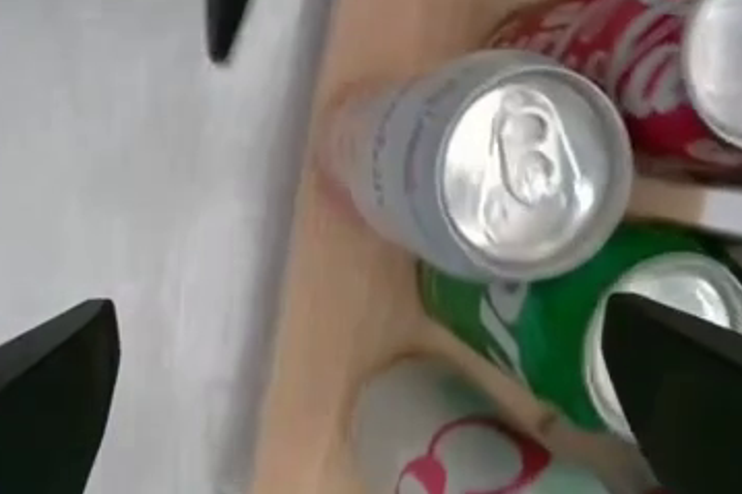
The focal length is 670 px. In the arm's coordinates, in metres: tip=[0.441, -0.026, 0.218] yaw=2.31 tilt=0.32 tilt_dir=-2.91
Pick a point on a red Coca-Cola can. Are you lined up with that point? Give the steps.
Red Coca-Cola can: pixel (716, 38)
Going straight down, the gripper lands at: (249, 228)
Gap right in the image ≈ 0.114 m
Gap up in the image ≈ 0.064 m
Image right, in the arm's axes = (cos(yaw), sin(yaw)) = (cos(2.31), sin(2.31)) = (-0.674, 0.739)
Image up, in the arm's axes = (-sin(yaw), cos(yaw)) = (-0.739, -0.674)
Move = gap right × image right + gap up × image up = 0.114 × (-0.674, 0.739) + 0.064 × (-0.739, -0.674) = (-0.124, 0.041) m
Goal = tip + move = (0.441, -0.026) + (-0.124, 0.041) = (0.317, 0.015) m
Length of the move = √((-0.124)² + 0.041²) = 0.131 m
Lined up (within 0.02 m)? 0.131 ≥ 0.02, so no
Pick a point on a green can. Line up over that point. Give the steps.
Green can: pixel (532, 325)
Going straight down, the gripper lands at: (249, 228)
Gap right in the image ≈ 0.072 m
Gap up in the image ≈ -0.017 m
Image right, in the arm's axes = (cos(yaw), sin(yaw)) = (cos(2.31), sin(2.31)) = (-0.674, 0.739)
Image up, in the arm's axes = (-sin(yaw), cos(yaw)) = (-0.739, -0.674)
Move = gap right × image right + gap up × image up = 0.072 × (-0.674, 0.739) + (-0.017) × (-0.739, -0.674) = (-0.036, 0.065) m
Goal = tip + move = (0.441, -0.026) + (-0.036, 0.065) = (0.405, 0.039) m
Length of the move = √((-0.036)² + 0.065²) = 0.074 m
Lined up before moving (within 0.02 m)? 0.074 ≥ 0.02, so no
